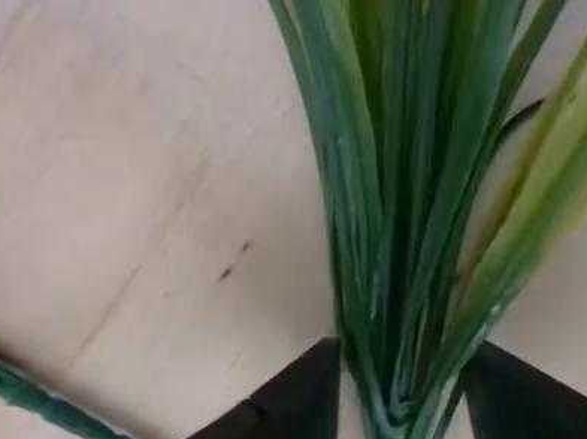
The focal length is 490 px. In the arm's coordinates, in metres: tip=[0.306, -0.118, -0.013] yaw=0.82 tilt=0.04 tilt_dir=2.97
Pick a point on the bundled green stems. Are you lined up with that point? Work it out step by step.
Bundled green stems: pixel (399, 300)
Spot straight below the gripper: (388, 358)
Error right in the image ≈ 0.001 m
Error up in the image ≈ 0.018 m
Image right, in the arm's axes = (cos(yaw), sin(yaw)) = (cos(0.82), sin(0.82)) = (0.682, 0.731)
Image up, in the arm's axes = (-sin(yaw), cos(yaw)) = (-0.731, 0.682)
Move = error right * image right + error up * image up = 0.001 * (0.682, 0.731) + 0.018 * (-0.731, 0.682) = (-0.012, 0.013) m
Target = tip + move = (0.306, -0.118) + (-0.012, 0.013) = (0.294, -0.105) m
Length of the move = sqrt((-0.012)^2 + 0.013^2) = 0.018 m
Lined up (within 0.02 m)? 0.018 < 0.02, so yes
